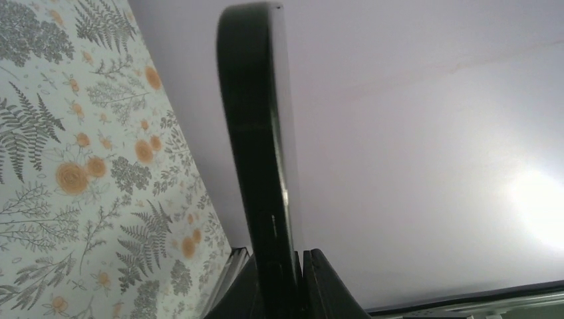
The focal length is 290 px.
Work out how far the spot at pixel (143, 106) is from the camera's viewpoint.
52.3 centimeters
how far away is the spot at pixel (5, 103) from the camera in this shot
30.2 centimeters
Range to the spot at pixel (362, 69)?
60.8 centimeters
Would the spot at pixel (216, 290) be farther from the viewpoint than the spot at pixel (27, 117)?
Yes
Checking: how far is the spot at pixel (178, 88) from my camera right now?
66.0 centimeters
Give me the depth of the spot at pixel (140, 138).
49.0 centimeters
